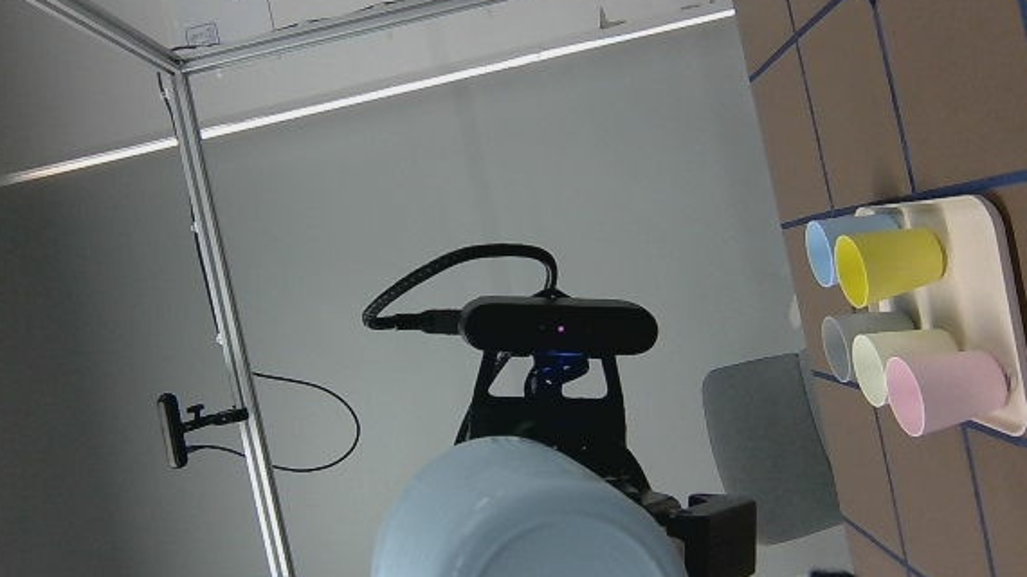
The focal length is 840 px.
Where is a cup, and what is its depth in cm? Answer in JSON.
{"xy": [937, 390], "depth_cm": 76.3}
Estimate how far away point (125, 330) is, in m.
2.565
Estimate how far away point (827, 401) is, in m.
1.297
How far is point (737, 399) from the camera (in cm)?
198.2
